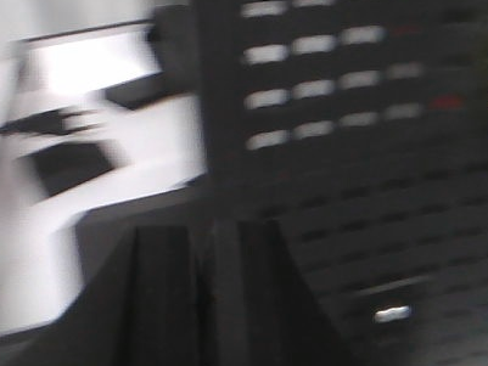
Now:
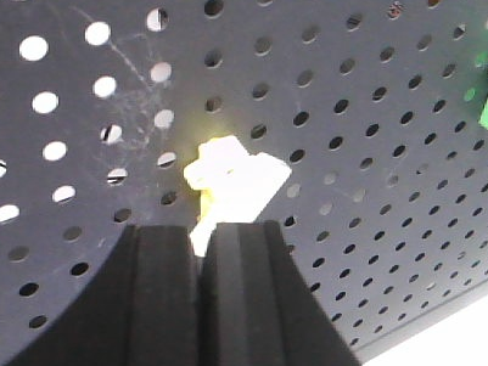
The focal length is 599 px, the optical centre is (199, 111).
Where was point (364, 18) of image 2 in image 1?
out of view
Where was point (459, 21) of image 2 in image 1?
out of view
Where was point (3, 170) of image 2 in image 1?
[333, 39]
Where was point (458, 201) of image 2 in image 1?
out of view
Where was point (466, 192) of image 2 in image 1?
out of view
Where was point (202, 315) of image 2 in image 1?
on the gripper
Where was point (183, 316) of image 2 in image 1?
on the gripper
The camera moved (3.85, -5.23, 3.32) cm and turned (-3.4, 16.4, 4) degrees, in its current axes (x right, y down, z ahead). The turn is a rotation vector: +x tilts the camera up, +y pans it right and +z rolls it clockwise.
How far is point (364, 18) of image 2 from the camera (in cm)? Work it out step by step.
Match in image 1: out of view, so can't triangulate
Depth by eye ≈ 19.6 cm
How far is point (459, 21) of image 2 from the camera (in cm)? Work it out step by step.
Match in image 1: out of view, so can't triangulate
Depth by eye ≈ 21.8 cm
